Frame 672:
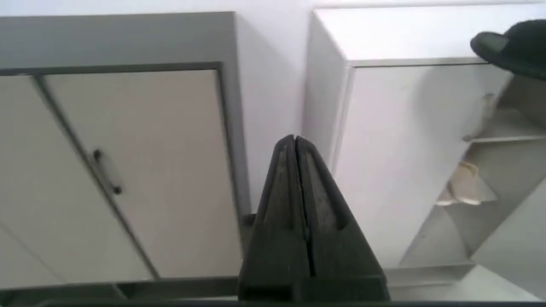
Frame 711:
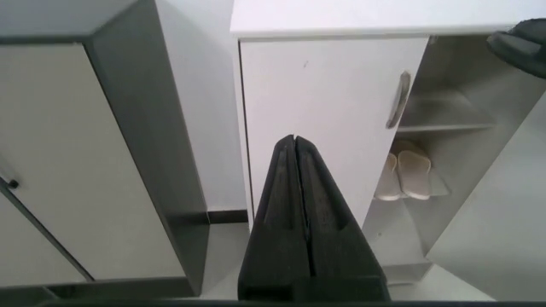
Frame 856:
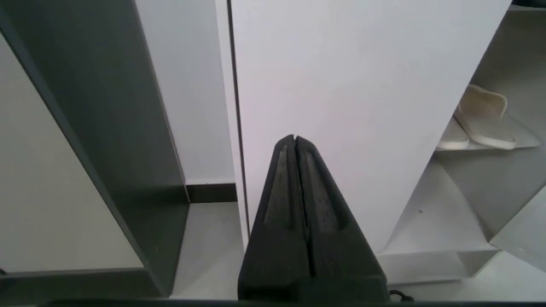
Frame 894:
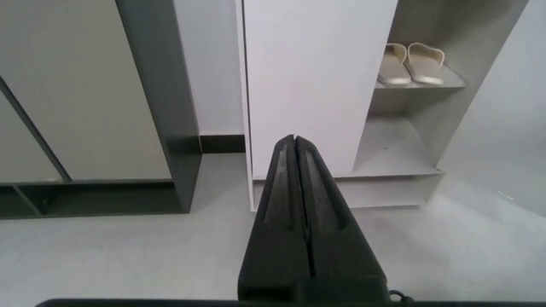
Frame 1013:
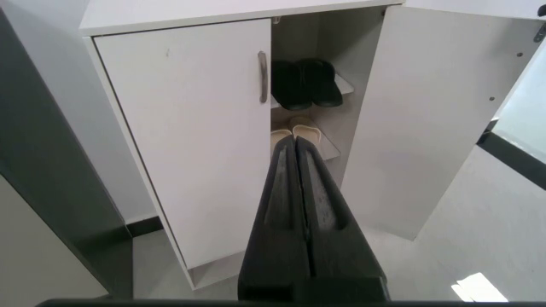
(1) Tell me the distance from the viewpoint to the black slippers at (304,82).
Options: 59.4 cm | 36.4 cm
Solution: 59.4 cm
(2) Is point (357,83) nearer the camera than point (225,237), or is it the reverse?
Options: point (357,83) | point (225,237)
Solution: point (357,83)
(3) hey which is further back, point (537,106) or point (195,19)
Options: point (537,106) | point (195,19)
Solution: point (537,106)
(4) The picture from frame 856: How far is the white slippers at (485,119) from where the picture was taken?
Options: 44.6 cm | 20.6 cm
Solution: 44.6 cm
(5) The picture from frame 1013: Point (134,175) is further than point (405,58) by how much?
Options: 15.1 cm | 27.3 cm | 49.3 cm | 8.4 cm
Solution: 27.3 cm
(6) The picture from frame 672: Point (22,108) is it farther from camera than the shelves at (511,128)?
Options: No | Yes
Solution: No
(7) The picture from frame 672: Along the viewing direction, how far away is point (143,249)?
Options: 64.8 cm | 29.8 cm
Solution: 64.8 cm
